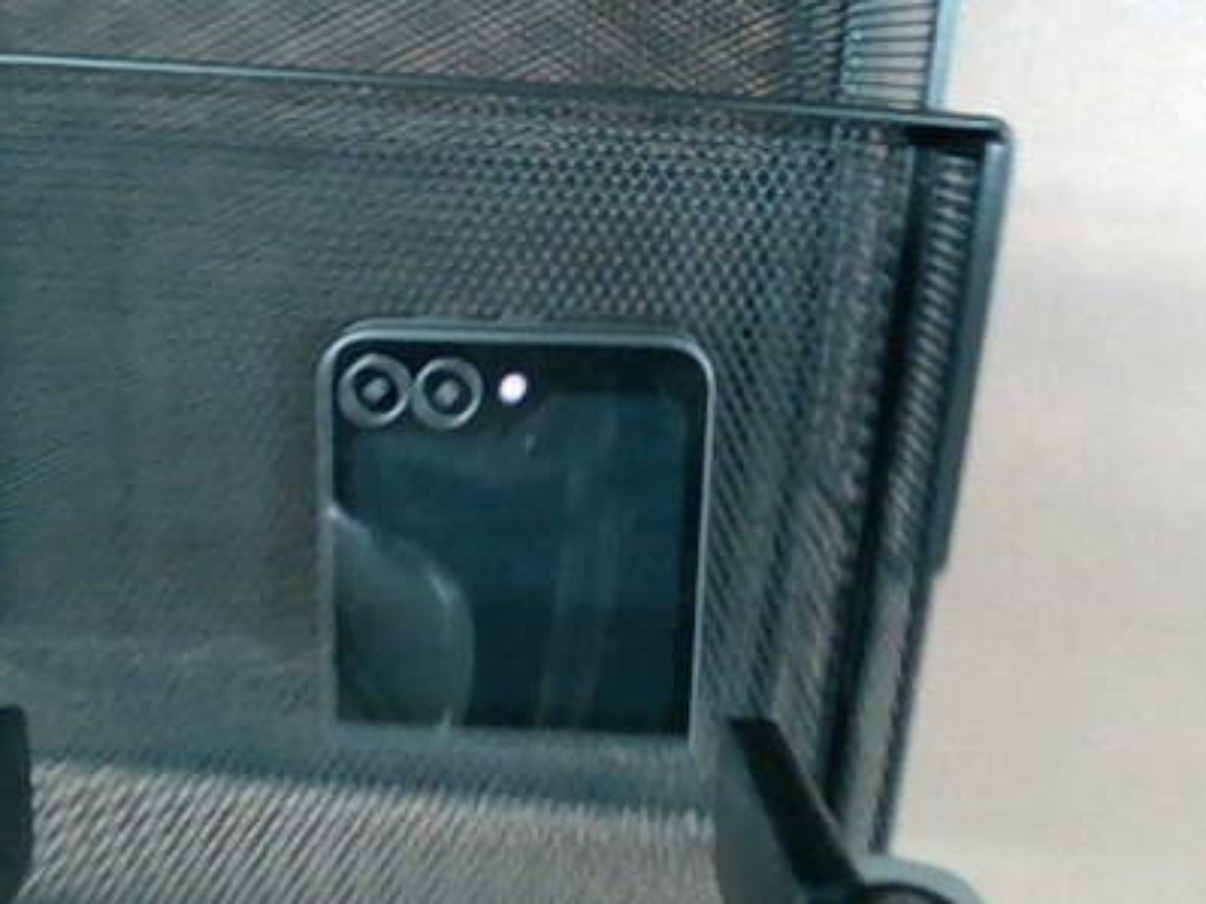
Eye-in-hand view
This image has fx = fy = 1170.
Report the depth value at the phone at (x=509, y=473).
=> 8 in.
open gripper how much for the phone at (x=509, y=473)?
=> 3 in.
